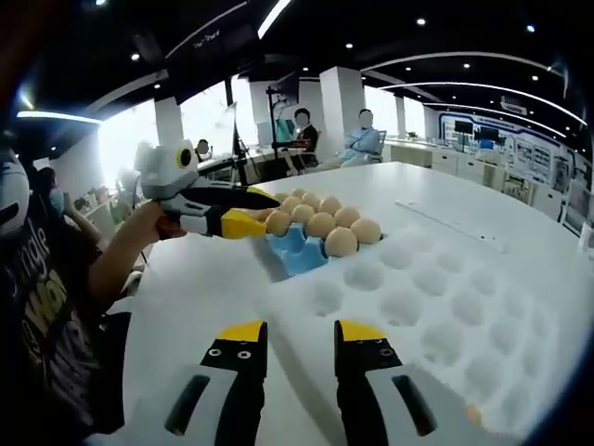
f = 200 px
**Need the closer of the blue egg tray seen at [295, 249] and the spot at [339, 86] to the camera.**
the blue egg tray seen at [295, 249]

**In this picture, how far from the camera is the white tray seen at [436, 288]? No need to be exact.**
roughly 0.16 metres

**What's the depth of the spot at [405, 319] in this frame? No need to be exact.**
roughly 0.14 metres

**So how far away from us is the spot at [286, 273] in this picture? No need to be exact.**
roughly 0.26 metres

